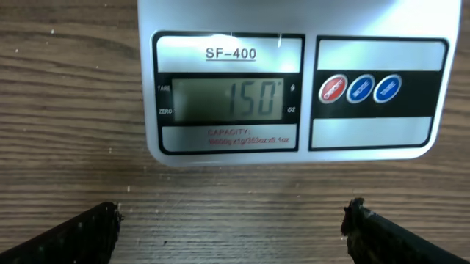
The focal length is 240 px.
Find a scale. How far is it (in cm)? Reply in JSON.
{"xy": [294, 96], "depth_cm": 11.5}
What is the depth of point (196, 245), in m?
0.136
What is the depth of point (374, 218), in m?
0.081
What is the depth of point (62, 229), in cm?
7.0
